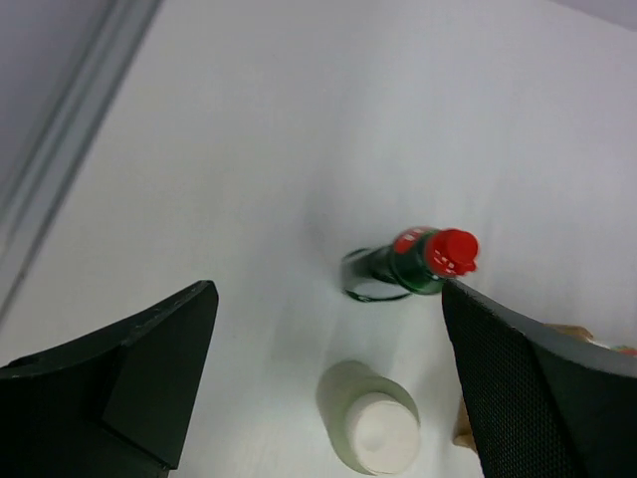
Judge whether the pale bottle at <373, 435> lies more than 460 mm away from the camera. True or false?
False.
Judge whether the dark green bottle at <397, 269> lies more than 110 mm away from the camera. True or false?
True.
Judge whether the surface at <360, 201> lies more than 800 mm away from the camera. True or false?
False.
Judge whether the surface at <133, 182> lies more than 770 mm away from the camera. True or false?
False.
Judge whether the surface at <539, 406> lies more than 200 mm away from the camera. True or false?
False.
Judge whether the surface at <338, 280> lies more than 860 mm away from the camera. True or false?
False.
